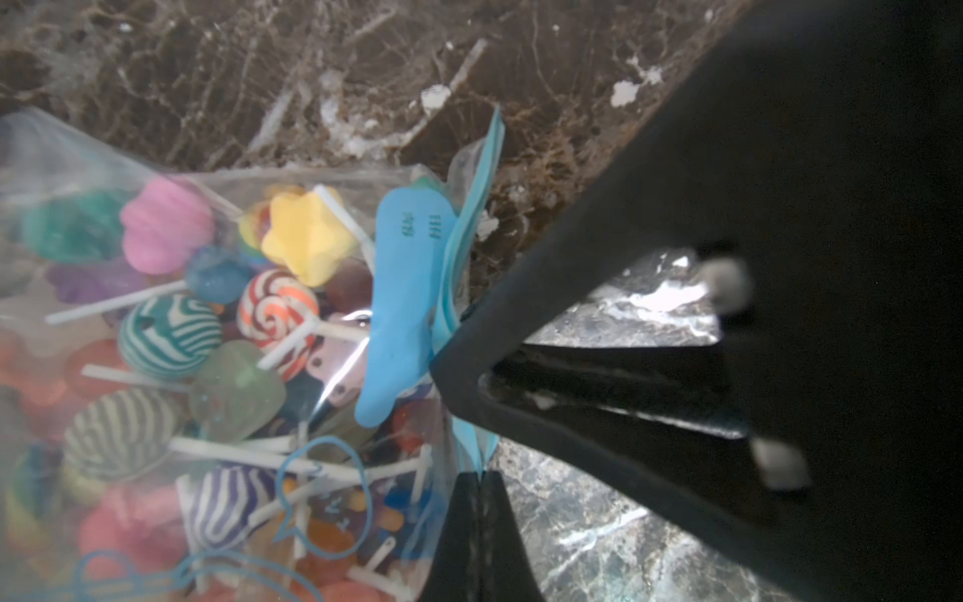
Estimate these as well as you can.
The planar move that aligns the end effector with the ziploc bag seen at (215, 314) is 2.6 inches left and 1.9 inches up.
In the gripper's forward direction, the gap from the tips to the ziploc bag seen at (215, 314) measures 0.5 inches.
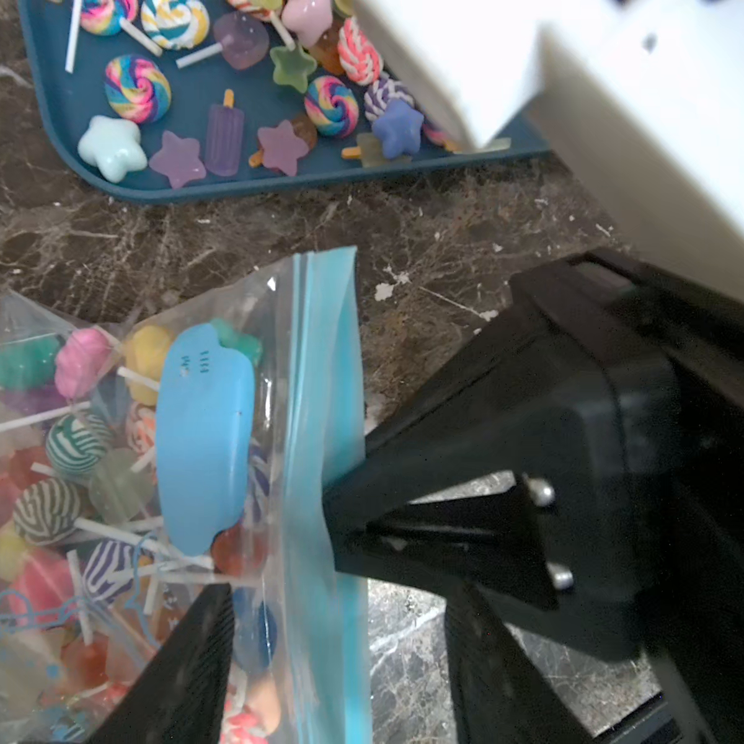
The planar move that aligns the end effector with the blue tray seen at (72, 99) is 4.2 inches left and 4.1 inches up.
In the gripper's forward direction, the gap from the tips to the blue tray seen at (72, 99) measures 5.3 inches.
